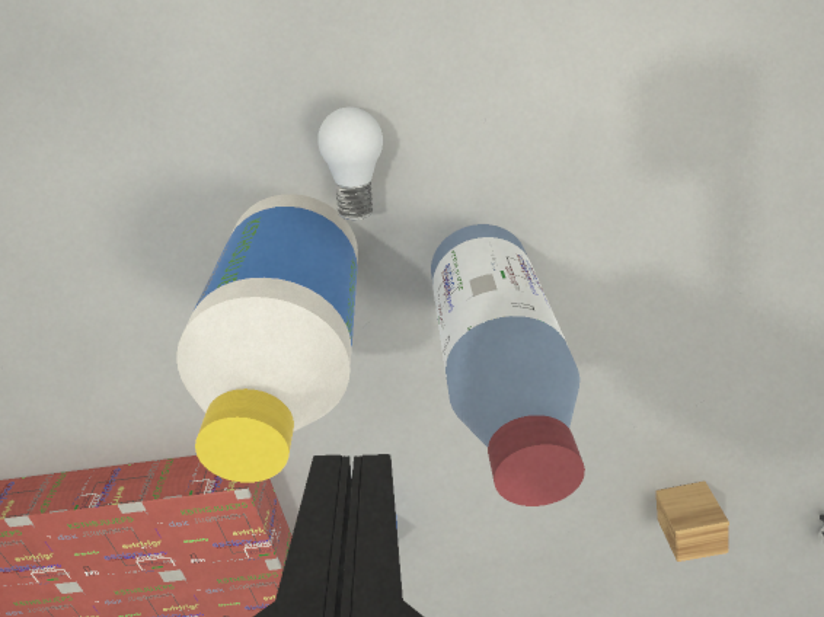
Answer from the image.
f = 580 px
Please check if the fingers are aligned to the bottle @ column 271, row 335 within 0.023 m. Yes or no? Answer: No.
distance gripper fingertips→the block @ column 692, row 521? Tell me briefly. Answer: Close to 0.356 m.
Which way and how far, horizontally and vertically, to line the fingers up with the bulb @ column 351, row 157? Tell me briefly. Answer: Approximately 0.011 m to the left and 0.017 m up.
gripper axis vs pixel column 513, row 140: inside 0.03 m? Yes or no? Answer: No.
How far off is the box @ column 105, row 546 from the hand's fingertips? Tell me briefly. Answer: That's about 0.341 m.
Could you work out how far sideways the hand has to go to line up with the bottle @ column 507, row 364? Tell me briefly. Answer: My estimate is 0.049 m to the right.
